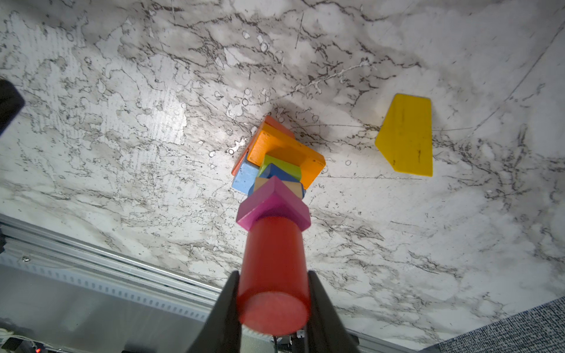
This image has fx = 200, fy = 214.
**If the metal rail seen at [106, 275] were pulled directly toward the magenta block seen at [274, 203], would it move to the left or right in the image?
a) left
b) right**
b)

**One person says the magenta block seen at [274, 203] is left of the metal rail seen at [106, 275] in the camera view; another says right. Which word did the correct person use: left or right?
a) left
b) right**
b)

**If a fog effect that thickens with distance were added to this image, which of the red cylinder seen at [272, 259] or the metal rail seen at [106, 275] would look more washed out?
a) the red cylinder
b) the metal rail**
b)

